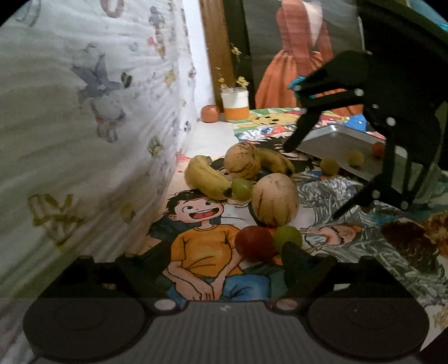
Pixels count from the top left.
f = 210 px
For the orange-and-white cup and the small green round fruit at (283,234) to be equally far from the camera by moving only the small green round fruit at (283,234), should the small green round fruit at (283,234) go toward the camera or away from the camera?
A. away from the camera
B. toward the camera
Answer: A. away from the camera
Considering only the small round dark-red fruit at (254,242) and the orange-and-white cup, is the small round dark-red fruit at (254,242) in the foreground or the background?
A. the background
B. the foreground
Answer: B. the foreground
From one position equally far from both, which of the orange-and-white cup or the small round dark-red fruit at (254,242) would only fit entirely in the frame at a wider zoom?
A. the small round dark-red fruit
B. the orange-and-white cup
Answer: B. the orange-and-white cup
